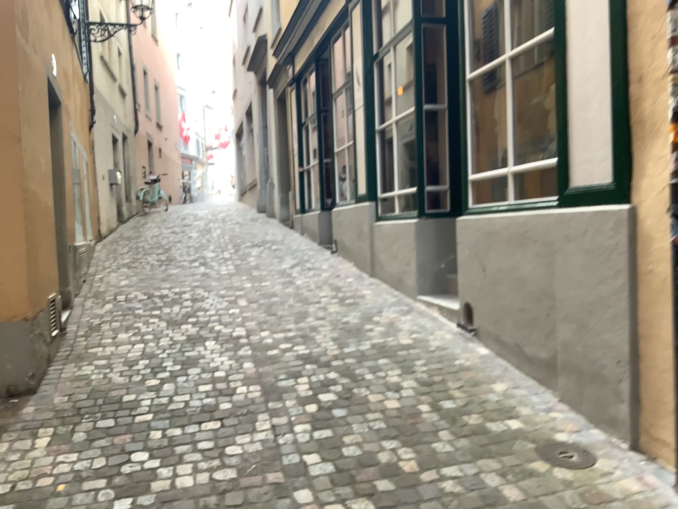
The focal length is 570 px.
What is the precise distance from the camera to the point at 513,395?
10.8 ft

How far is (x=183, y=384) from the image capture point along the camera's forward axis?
3516mm

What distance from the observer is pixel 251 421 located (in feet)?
9.92

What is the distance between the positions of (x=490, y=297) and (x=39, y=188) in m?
3.17

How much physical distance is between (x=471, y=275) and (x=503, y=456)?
1.80m

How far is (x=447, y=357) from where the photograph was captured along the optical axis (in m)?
3.83

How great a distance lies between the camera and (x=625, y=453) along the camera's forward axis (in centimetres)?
265

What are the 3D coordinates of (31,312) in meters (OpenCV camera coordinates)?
(-2.01, 0.39, 3.81)

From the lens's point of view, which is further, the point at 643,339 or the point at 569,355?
the point at 569,355

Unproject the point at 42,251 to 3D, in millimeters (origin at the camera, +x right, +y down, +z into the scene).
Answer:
(-1993, -20, 3908)

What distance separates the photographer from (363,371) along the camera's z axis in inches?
144

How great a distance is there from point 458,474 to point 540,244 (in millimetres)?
1486

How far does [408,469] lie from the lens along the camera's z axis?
2537mm

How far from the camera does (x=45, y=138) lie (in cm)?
394

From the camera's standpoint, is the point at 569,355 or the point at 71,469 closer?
the point at 71,469

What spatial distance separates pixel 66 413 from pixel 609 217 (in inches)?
119

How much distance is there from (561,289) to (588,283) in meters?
0.22

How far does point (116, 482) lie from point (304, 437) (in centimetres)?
88

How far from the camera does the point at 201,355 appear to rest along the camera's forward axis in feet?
13.2

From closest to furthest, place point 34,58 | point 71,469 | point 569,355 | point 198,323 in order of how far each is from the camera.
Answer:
1. point 71,469
2. point 569,355
3. point 34,58
4. point 198,323

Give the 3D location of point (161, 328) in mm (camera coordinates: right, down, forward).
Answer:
(-1392, 599, 4621)

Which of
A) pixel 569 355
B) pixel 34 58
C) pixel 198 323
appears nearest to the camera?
pixel 569 355

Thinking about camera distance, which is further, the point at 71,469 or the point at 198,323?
the point at 198,323
